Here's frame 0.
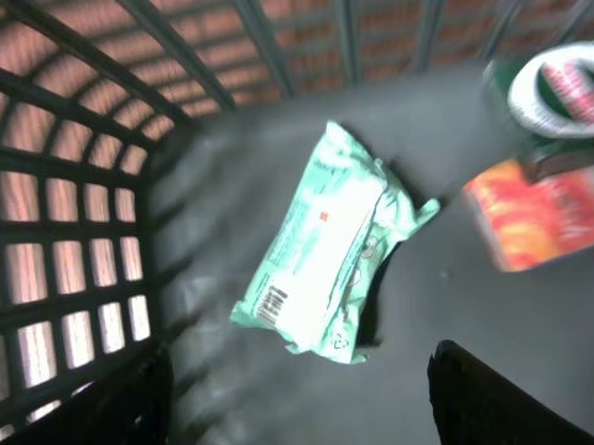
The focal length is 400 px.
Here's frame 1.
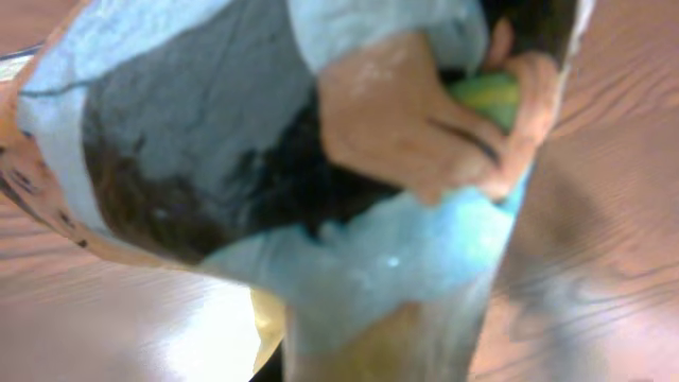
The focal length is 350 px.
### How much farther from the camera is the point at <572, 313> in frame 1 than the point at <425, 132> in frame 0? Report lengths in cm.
20.4

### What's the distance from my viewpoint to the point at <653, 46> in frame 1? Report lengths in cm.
45.2

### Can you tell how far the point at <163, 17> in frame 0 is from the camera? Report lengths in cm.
15.1

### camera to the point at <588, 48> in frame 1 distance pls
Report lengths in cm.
41.0

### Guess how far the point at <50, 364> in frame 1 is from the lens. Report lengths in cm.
24.6

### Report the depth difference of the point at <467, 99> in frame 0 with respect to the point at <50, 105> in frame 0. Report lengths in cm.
5.2

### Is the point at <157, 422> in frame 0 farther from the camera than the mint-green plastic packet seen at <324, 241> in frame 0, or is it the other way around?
mint-green plastic packet seen at <324, 241> in frame 0

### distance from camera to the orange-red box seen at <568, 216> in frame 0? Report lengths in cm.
19.3

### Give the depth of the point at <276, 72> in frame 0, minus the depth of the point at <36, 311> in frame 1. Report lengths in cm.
-3.8

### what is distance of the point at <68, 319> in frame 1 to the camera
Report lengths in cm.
24.8

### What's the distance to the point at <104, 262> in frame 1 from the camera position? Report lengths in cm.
25.3

